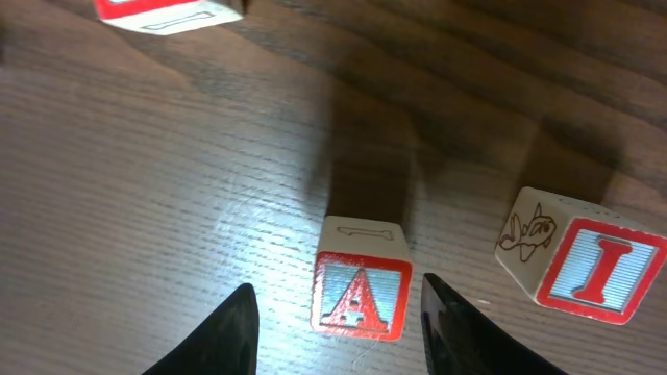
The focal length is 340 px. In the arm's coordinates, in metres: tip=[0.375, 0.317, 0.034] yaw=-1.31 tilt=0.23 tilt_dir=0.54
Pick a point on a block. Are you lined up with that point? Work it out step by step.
Block: at (362, 260)
Spot straight below the gripper: (332, 292)
Offset right in the picture ≈ 0.009 m
Offset up in the picture ≈ 0.011 m
Picture right, in the arm's axes = (cos(yaw), sin(yaw)) = (cos(-1.31), sin(-1.31)) = (0.258, -0.966)
Picture up, in the arm's axes = (-sin(yaw), cos(yaw)) = (0.966, 0.258)
Move = offset right × picture right + offset up × picture up = 0.009 × (0.258, -0.966) + 0.011 × (0.966, 0.258) = (0.013, -0.006) m
Target = tip + move = (0.375, 0.317) + (0.013, -0.006) = (0.388, 0.311) m
Length of the move = √(0.013² + (-0.006)²) = 0.014 m
Lined up (within 0.02 m)? 0.014 < 0.02, so yes
